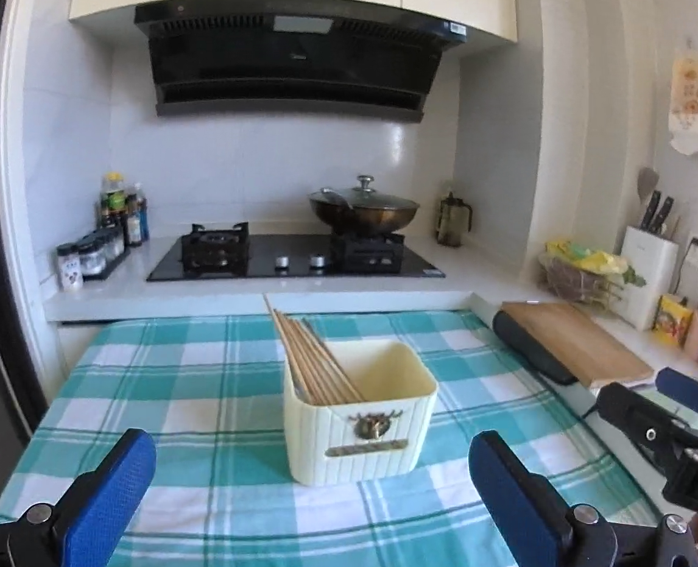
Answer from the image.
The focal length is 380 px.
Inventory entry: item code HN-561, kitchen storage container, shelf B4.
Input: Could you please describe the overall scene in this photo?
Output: This is a kitchen with a hob beneath a range hood, and a covered pan sits on one of the burners. In front is a surface draped with a checked cloth, where a container of chopsticks stands. Bottles and jars are on the counter to the left, while a cutting board and a knife block are on the right, and parts of robotic grippers show at the edges.
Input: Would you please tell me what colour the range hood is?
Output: The range hood is black.
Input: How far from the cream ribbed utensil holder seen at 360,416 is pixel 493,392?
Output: Close to 337 mm.
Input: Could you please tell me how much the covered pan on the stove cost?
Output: I'm sorry, but the photo can't tell me the pan's price.
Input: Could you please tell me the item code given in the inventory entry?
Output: The item code is HN-561.
